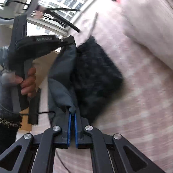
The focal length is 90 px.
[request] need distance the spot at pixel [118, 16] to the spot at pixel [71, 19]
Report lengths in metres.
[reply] 0.332 metres
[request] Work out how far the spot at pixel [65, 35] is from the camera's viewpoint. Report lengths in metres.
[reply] Roughly 0.471 metres.
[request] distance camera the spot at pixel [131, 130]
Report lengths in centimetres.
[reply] Around 11.1 centimetres.
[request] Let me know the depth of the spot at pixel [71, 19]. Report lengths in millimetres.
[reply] The depth is 419 millimetres.
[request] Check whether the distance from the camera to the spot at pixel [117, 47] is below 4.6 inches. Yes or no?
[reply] no
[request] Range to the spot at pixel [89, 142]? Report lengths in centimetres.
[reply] Around 6.5 centimetres.
